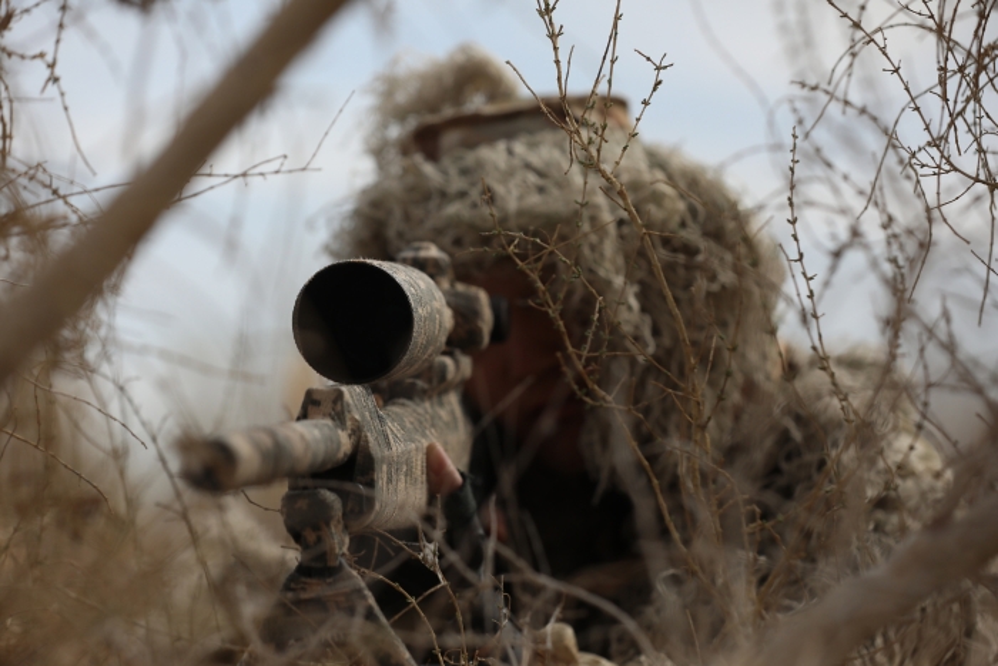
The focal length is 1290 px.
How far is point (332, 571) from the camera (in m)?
0.665
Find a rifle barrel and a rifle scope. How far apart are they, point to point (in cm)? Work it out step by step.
Rifle barrel: pixel (264, 454), depth ≈ 56.5 cm
Rifle scope: pixel (369, 321), depth ≈ 71.6 cm
Offset across the image ≈ 6.7 cm
Depth offset = 71.6 - 56.5 = 15.1 cm
Total distance = √(offset across the image² + depth offset²) = √(6.7² + 15.1²) = 16.5 cm
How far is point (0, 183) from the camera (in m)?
0.710
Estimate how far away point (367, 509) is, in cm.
66.4
